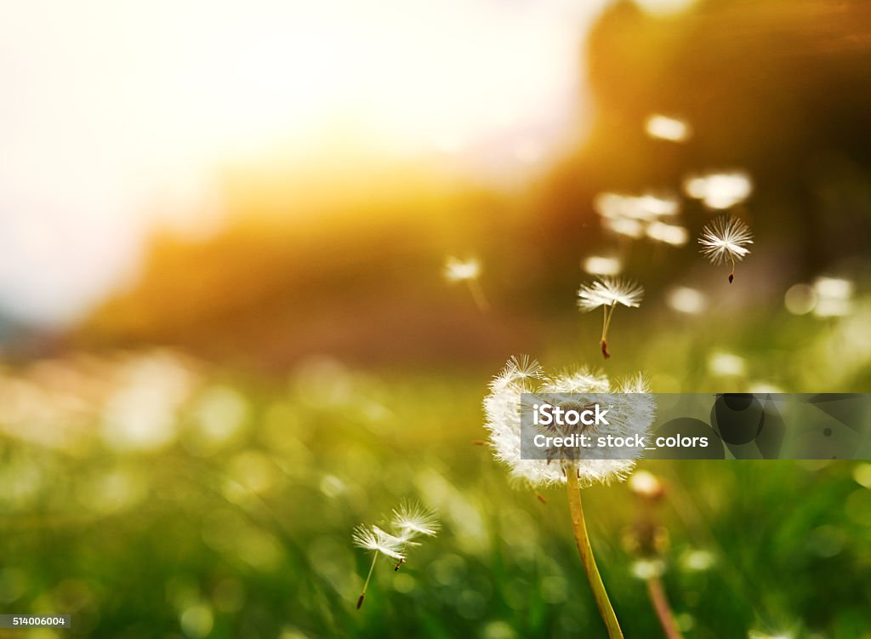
(1) What gripper opening do I need for the dandelion seed with dark tip at <609, 300>?
Solution: 1.6 centimeters
